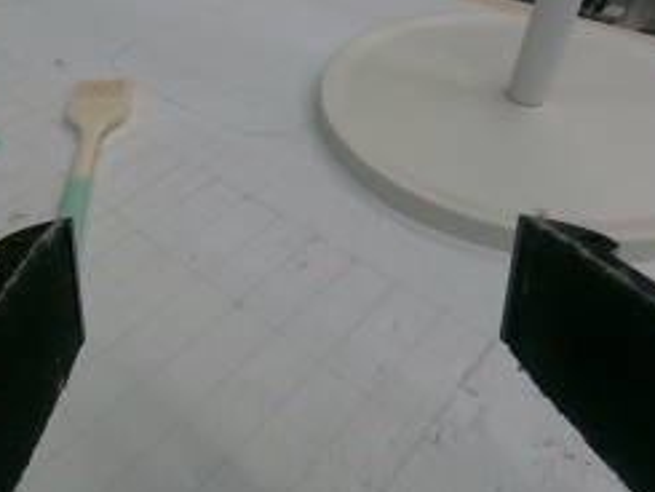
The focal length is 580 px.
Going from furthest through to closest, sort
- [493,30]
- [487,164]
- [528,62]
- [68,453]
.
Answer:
[493,30] > [528,62] > [487,164] > [68,453]

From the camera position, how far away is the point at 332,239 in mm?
245

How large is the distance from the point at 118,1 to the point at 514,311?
0.400 metres

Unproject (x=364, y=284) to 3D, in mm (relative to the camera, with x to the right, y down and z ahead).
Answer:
(13, 15, 229)

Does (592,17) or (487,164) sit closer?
(487,164)

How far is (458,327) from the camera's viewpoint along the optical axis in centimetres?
21.8

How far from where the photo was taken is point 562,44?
0.286m

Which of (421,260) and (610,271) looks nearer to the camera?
(610,271)

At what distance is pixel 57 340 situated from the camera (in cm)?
8.5

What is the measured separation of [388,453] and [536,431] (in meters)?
0.047

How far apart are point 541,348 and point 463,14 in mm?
327

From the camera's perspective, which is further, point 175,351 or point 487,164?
point 487,164

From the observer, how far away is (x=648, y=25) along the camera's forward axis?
1.911 metres

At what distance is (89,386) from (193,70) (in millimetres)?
216

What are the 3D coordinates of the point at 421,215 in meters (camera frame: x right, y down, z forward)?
(0.038, -0.013, 0.255)

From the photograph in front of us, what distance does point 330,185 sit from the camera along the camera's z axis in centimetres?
26.9

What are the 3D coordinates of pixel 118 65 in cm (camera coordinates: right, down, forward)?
(-12.8, -11.1, 33.9)

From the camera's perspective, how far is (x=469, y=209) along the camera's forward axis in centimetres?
24.7

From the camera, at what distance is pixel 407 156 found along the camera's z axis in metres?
0.271

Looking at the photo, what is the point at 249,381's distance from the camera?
0.193m

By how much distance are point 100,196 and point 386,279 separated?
0.431 ft

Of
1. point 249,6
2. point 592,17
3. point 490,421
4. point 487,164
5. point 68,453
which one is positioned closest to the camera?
point 68,453

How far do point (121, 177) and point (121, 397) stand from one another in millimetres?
117
